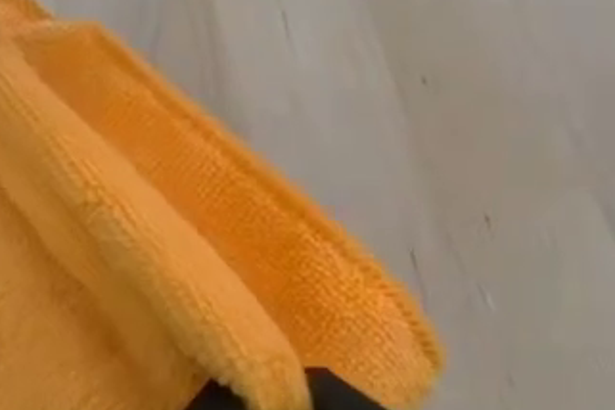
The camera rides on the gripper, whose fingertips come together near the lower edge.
How long is a straight line from the fingertips to the orange towel at (8, 244) (inches)?
=> 2.8 inches
